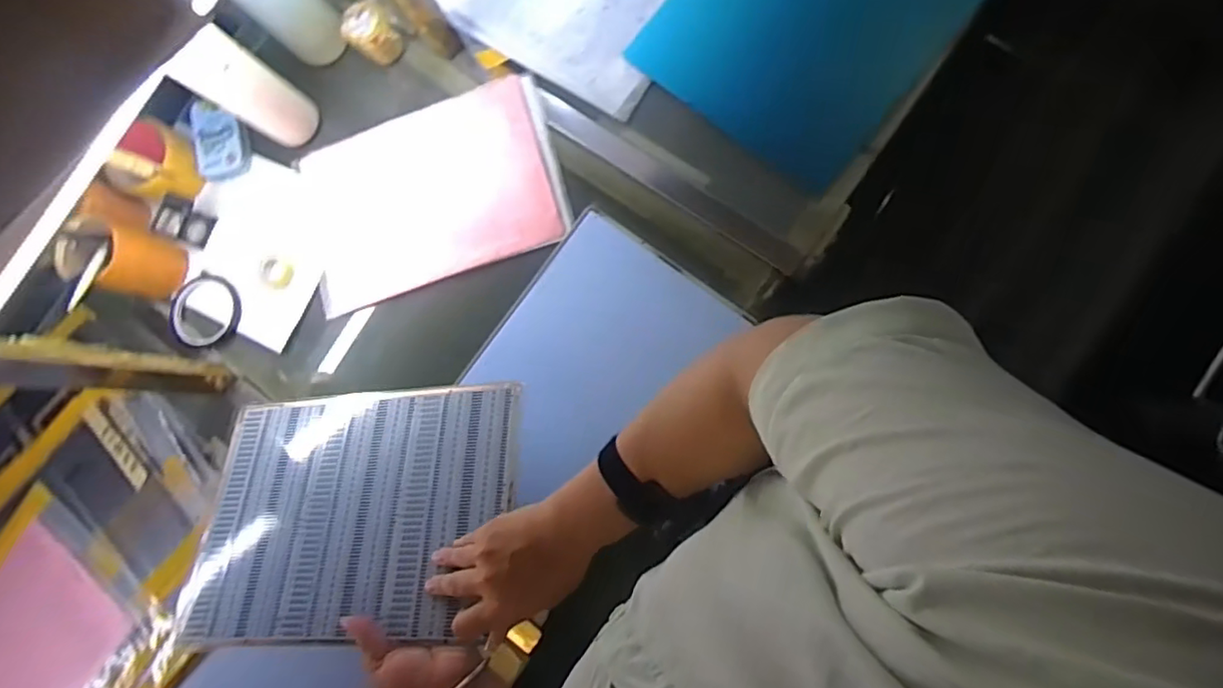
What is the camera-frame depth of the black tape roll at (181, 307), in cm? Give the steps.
Edge pixels: (205, 272), (205, 349)
Real span across the view ≈ 9.4 cm
Span in the image = 349 - 272 = 77 px
Focal length ≈ 620 px
Distance = focal length * real span / span in the image = 620 * 9.4 / 77 = 75.7 cm
